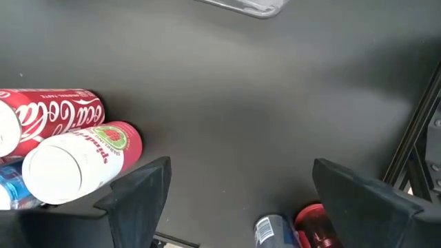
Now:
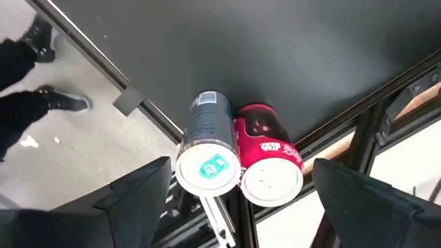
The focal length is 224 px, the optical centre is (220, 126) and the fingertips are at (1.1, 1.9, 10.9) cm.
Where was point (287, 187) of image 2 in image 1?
out of view
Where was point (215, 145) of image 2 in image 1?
out of view
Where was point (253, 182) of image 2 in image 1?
out of view
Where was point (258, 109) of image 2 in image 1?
[311, 215]
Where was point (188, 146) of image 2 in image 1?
out of view
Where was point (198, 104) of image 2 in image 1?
[260, 241]
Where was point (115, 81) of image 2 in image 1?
[189, 247]
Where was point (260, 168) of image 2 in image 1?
out of view
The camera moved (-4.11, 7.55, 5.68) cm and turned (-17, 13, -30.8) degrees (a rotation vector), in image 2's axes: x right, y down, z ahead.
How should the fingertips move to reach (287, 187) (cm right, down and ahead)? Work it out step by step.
Same point in image 1: out of view, so can't triangulate
Estimated depth ≈ 18.8 cm
Right of the camera = (x − centre x) × depth ÷ focal length = (287 − 220) × 18.8 ÷ 224 = 5.6 cm
Down from the camera = (y − centre y) × depth ÷ focal length = (187 − 126) × 18.8 ÷ 224 = 5.1 cm
Offset = (right, down, depth) − fingertips = (5.6, 5.1, 18.8) − (1.1, 1.9, 10.9) = (4.5, 3.2, 7.9) cm
Would the fingertips close on that exact spot? no
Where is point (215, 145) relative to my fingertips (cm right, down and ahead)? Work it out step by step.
Same point in image 1: out of view, so can't triangulate
Estimated depth ≈ 15.8 cm
Right of the camera = (x − centre x) × depth ÷ focal length = (215 − 220) × 15.8 ÷ 224 = -0.4 cm
Down from the camera = (y − centre y) × depth ÷ focal length = (145 − 126) × 15.8 ÷ 224 = 1.3 cm
Offset = (right, down, depth) − fingertips = (-0.4, 1.3, 15.8) − (1.1, 1.9, 10.9) = (-1.5, -0.6, 4.9) cm
Would the fingertips close on that exact spot? no
